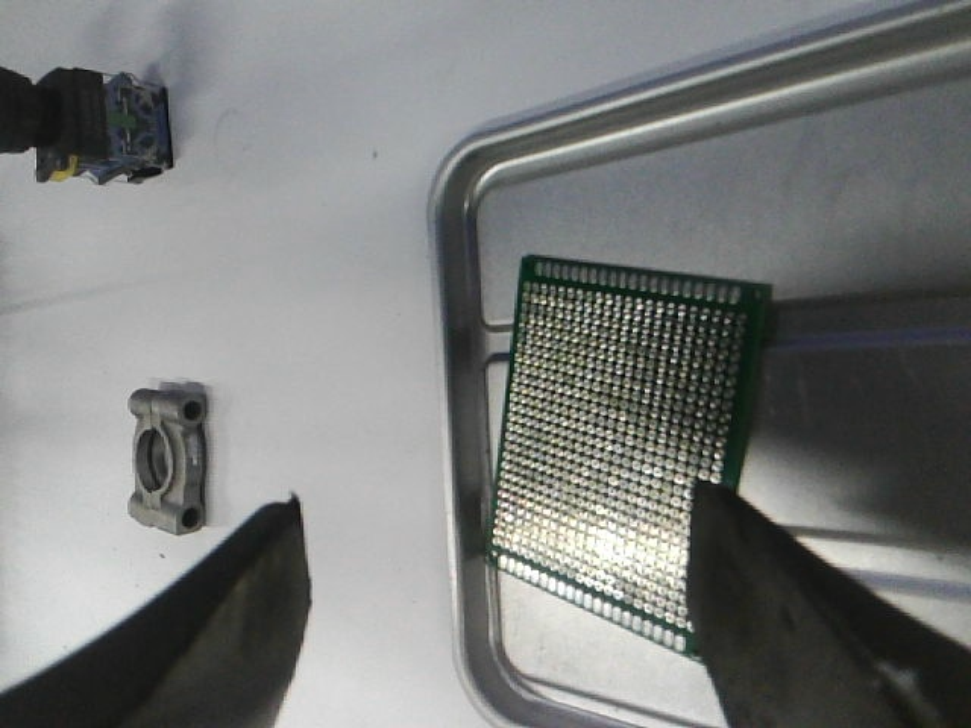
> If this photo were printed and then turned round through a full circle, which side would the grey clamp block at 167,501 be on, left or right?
left
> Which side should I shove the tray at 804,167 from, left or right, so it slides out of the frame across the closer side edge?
left
